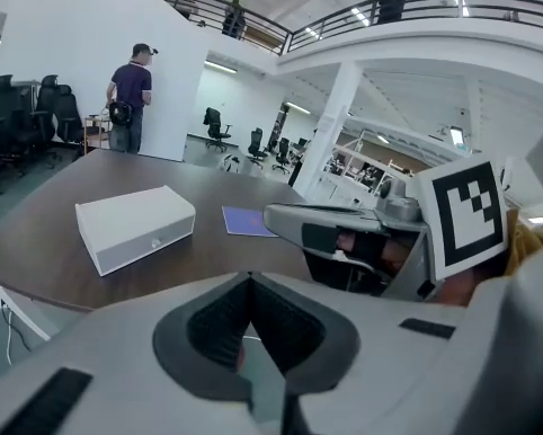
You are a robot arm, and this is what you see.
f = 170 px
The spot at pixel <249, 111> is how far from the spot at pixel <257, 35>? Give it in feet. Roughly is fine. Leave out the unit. 8
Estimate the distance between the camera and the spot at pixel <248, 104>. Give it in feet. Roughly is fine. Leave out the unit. 16
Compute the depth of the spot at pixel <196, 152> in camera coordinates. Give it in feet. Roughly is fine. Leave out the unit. 12
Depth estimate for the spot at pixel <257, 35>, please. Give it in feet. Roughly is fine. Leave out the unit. 10
